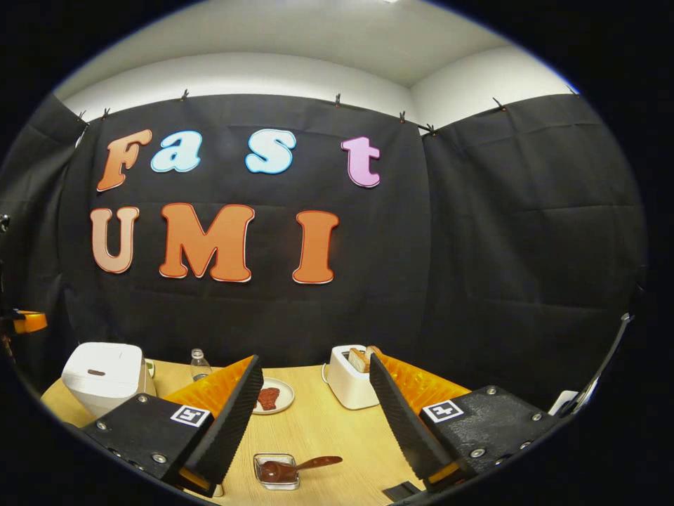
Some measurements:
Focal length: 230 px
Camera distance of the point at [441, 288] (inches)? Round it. 36
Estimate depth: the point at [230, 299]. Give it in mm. 738
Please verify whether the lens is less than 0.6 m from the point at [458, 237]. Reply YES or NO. NO.
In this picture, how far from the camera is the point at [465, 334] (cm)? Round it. 74
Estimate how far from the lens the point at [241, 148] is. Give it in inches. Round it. 29
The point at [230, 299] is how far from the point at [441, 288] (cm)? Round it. 87
